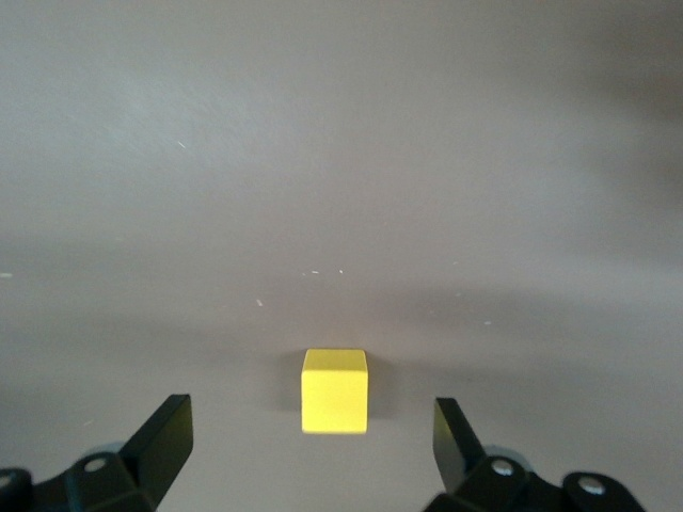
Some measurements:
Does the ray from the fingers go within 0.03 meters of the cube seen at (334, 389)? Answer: No
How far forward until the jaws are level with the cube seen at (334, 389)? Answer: 145 millimeters.
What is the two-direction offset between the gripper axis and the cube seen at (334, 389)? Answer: 5 millimeters right, 58 millimeters down.
